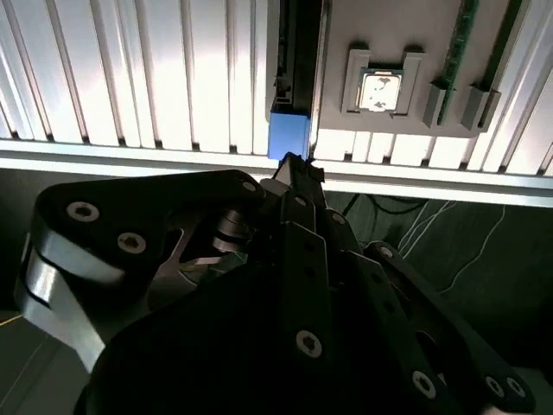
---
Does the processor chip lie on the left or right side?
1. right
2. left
1

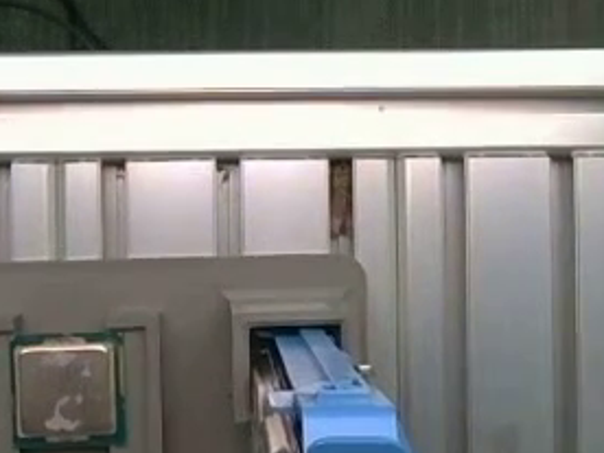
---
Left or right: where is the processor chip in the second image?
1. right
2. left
2

